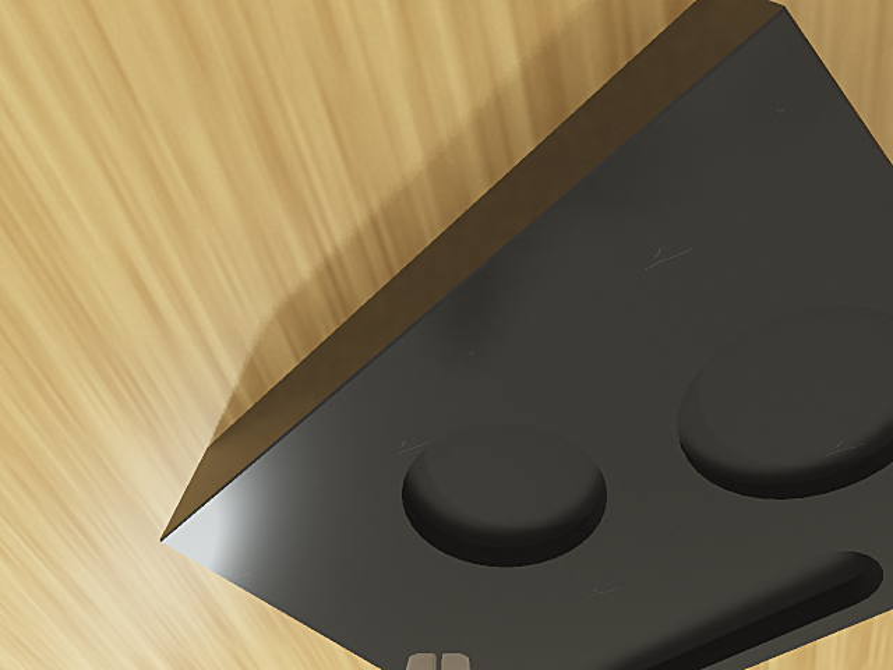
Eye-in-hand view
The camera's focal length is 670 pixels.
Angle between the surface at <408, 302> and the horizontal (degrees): 90
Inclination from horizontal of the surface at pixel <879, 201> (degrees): 0
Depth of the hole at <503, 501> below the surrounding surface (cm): 0.6
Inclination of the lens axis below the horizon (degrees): 57
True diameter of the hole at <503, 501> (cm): 4.5
